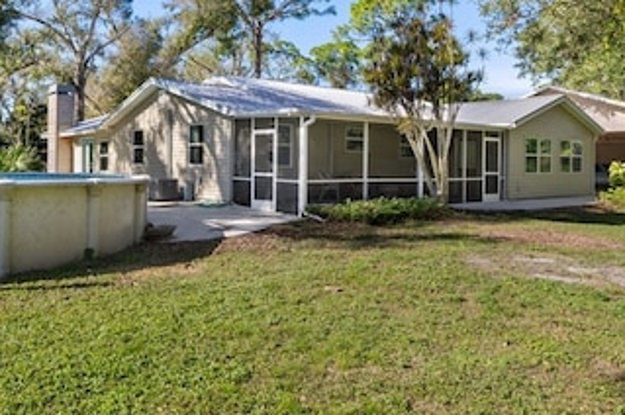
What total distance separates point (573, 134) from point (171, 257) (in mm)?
18485

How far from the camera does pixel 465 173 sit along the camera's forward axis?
19061 millimetres

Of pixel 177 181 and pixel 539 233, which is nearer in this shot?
pixel 539 233

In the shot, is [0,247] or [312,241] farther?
[312,241]

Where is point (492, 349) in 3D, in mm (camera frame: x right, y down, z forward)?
(1476, 1167, 5365)

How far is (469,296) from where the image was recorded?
23.3 ft

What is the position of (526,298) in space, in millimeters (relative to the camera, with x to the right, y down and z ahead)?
(2328, 984, 7116)

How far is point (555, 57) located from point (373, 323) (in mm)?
22134

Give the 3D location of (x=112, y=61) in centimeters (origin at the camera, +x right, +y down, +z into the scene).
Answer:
(-1043, -760, 3055)

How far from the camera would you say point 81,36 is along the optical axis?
1174 inches

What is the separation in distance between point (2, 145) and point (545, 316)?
32.7 m

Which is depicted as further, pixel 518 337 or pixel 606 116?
pixel 606 116

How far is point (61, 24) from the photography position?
96.3 feet

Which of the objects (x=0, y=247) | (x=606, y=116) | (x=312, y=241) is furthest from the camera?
(x=606, y=116)

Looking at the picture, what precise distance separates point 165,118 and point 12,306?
12553 mm

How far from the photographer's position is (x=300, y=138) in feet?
45.0

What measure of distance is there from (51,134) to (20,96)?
40.2ft

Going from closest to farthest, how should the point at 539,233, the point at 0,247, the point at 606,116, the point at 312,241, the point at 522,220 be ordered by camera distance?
the point at 0,247, the point at 312,241, the point at 539,233, the point at 522,220, the point at 606,116

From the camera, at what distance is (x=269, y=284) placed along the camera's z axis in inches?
286

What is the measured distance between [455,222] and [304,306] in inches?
330

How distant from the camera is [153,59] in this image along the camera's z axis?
3126cm

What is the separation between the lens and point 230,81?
64.2 feet

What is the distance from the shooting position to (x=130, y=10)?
3021 centimetres
